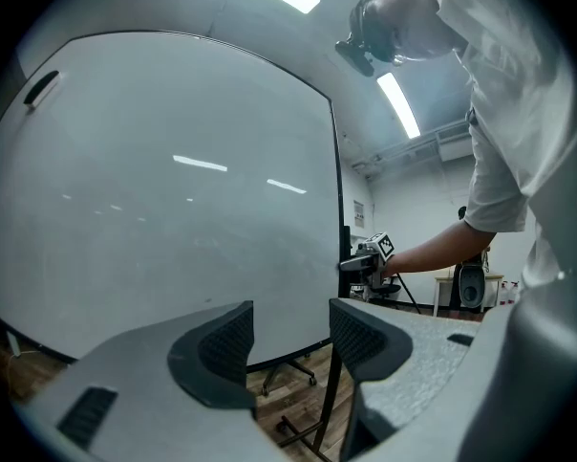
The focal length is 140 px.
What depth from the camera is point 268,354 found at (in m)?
0.255

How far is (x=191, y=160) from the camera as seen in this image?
0.223 meters

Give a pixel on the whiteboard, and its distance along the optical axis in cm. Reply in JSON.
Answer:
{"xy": [164, 180], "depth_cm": 18.8}

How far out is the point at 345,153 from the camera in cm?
265.9

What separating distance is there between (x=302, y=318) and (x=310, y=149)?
0.434 metres

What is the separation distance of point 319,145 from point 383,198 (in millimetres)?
3671

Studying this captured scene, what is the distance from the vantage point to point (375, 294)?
292.6 cm

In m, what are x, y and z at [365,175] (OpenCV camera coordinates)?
(1.987, -1.440, 3.348)

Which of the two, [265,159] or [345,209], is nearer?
[265,159]

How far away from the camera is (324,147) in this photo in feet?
1.311

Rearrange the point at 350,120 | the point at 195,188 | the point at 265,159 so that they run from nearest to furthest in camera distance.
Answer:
the point at 195,188, the point at 265,159, the point at 350,120

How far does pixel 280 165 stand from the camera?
31.4cm

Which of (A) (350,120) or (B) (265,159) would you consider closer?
(B) (265,159)

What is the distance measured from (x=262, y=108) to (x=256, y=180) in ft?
0.680

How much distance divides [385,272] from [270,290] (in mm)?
342

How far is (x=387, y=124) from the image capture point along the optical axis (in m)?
1.985

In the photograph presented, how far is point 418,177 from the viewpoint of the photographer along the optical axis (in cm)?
248.9

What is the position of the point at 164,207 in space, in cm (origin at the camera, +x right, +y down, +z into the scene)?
(-20.6, -4.0, 19.8)
